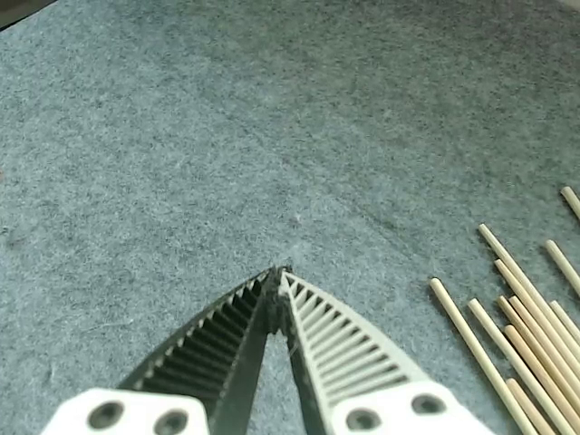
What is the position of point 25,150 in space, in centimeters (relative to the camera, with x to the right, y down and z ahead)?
(-17.7, -4.5, 27.5)

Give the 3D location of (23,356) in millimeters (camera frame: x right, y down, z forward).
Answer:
(-137, 71, 211)

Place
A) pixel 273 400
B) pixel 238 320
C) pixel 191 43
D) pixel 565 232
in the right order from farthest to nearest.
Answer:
pixel 191 43, pixel 565 232, pixel 273 400, pixel 238 320

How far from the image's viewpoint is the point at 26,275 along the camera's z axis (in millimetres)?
232

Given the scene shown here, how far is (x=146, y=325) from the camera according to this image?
0.220m

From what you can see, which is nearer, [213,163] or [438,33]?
[213,163]

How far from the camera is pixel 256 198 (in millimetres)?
260

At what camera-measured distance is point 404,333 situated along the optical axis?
21.9cm

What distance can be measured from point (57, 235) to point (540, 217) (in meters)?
0.295

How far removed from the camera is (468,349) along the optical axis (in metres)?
0.215

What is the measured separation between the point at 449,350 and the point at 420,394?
0.154m

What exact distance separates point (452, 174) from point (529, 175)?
0.051 meters

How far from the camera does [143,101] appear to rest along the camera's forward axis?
30.0 cm

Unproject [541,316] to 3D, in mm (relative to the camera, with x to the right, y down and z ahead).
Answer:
(134, 53, 219)

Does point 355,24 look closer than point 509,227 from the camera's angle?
No

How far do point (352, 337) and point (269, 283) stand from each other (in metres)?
0.038

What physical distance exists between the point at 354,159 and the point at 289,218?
64 mm

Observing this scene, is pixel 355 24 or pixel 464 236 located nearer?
pixel 464 236

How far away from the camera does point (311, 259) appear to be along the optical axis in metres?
0.239

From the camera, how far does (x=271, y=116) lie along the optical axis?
29.5cm

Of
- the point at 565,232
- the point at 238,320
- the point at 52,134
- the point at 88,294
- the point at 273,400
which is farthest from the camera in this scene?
the point at 52,134

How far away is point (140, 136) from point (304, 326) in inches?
8.79

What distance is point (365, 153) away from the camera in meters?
0.279
